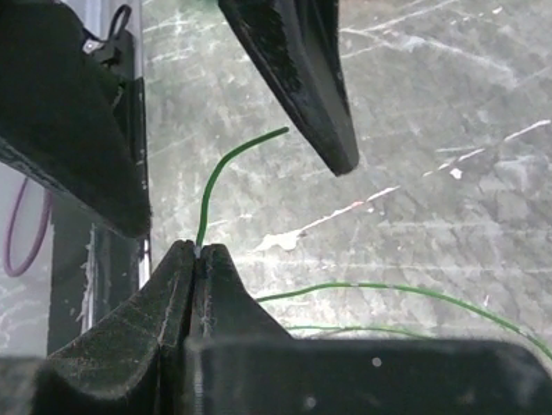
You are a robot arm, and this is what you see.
Is pixel (537, 195) or pixel (113, 362) the nearer one?
1. pixel (113, 362)
2. pixel (537, 195)
=> 1
Is it pixel (235, 325) or pixel (472, 301) that's closer to the camera?
1. pixel (235, 325)
2. pixel (472, 301)
=> 1
Please tell me the depth of pixel (99, 20) as seen from the camera.
1. 74 centimeters
2. 131 centimeters
3. 42 centimeters
4. 233 centimeters
=> 1
